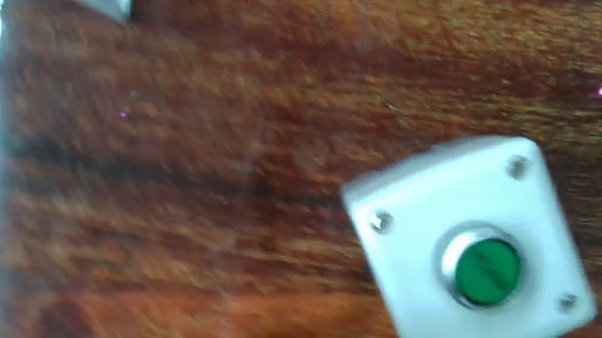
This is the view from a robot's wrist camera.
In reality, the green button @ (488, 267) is 0.8 in wide.
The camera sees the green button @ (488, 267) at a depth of 7.2 in.
